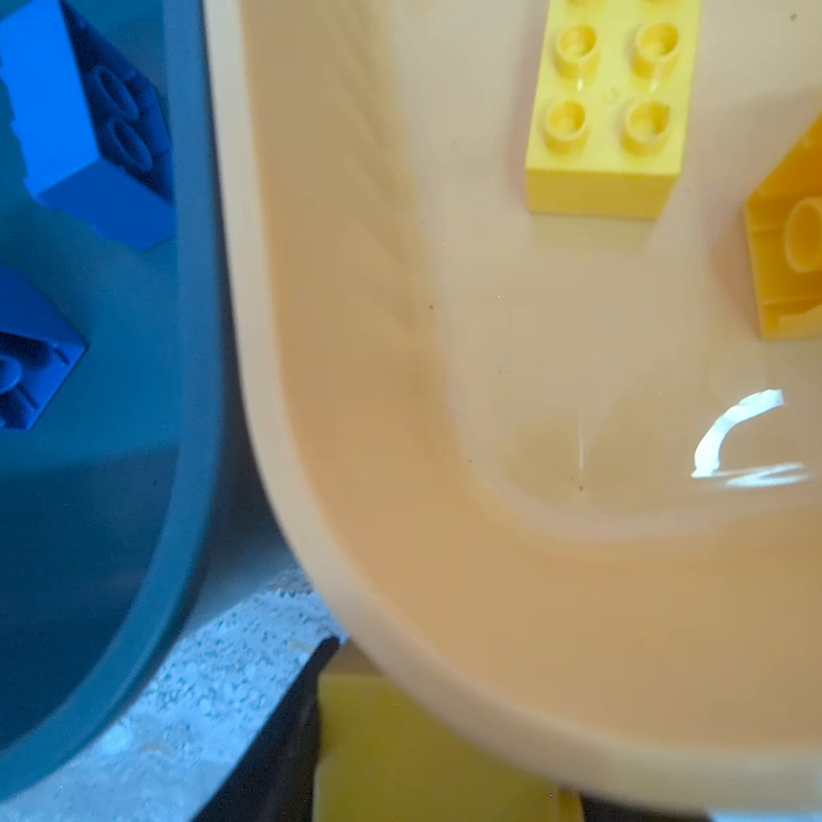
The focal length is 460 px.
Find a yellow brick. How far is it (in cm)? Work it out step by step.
Position in the image: (604, 158)
Edges: (535, 95), (687, 114)
Size in pixels = √((687 − 535)² + (114 − 95)²) = 153 px
Physical size ≈ 3.1 cm
Depth = focal length × physical size ÷ size in pixels = 460 × 3.1 ÷ 153 = 9.3 cm
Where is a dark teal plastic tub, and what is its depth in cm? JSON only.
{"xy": [5, 563], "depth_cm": 13.5}
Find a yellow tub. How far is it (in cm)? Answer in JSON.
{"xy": [540, 361], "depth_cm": 11.4}
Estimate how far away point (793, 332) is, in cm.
9.9
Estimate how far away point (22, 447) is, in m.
0.140
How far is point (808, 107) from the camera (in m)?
0.109
